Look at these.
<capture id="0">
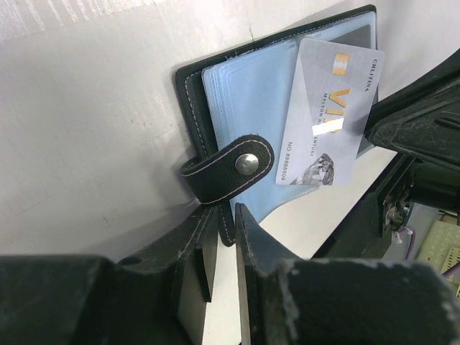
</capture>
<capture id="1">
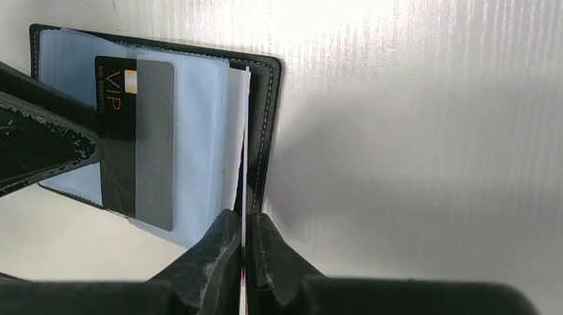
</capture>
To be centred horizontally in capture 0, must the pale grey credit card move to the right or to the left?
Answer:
Left
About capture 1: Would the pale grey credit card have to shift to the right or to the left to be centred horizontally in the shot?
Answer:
Right
